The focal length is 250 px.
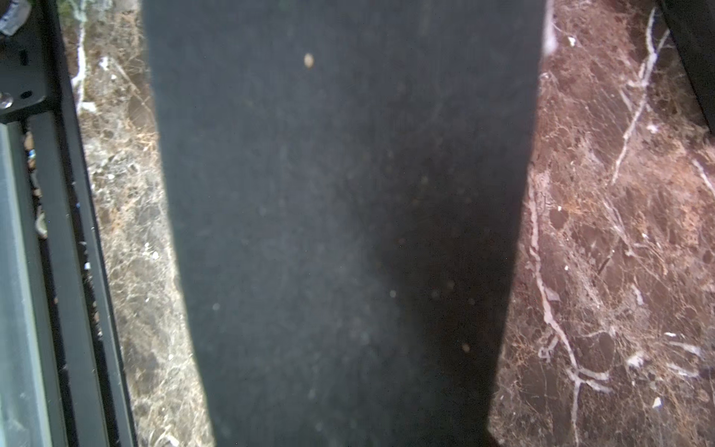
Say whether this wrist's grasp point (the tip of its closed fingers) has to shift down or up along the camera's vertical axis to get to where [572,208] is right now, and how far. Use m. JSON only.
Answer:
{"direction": "up", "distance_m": 0.068}

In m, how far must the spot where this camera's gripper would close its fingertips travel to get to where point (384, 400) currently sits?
0.116

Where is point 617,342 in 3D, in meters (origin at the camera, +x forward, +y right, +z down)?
(0.198, 0.209, 0.083)

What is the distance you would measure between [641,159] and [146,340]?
0.439 meters

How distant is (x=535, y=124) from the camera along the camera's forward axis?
0.222 m

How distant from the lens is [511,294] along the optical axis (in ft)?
0.666

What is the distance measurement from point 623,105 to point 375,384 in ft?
1.023

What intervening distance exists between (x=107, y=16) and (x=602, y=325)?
0.505m

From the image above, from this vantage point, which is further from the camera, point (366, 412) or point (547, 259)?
point (547, 259)

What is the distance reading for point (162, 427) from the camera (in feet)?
0.624

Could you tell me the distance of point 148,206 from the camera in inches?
8.39

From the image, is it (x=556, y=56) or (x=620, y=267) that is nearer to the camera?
(x=620, y=267)

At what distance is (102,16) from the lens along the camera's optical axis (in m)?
0.237

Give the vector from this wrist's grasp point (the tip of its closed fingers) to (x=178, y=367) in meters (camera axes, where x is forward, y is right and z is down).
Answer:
(0.103, -0.143, 0.050)

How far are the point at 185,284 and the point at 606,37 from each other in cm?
42.8

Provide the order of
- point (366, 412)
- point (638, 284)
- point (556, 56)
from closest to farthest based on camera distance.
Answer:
point (366, 412) < point (638, 284) < point (556, 56)

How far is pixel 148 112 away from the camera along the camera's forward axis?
0.736 feet

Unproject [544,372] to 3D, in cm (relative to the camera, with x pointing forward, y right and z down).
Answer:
(19.4, 14.9, 10.4)

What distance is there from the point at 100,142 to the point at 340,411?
289mm

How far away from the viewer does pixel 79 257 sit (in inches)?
8.22

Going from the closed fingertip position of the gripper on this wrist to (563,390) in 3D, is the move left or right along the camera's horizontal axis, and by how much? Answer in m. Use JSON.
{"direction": "right", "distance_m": 0.157}

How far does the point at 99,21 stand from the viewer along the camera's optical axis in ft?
0.776

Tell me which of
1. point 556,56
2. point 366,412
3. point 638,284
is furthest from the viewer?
point 556,56

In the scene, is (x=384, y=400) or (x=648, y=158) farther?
(x=648, y=158)

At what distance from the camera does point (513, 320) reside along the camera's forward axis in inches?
7.86

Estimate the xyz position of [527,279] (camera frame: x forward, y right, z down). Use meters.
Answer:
(0.204, 0.141, 0.038)
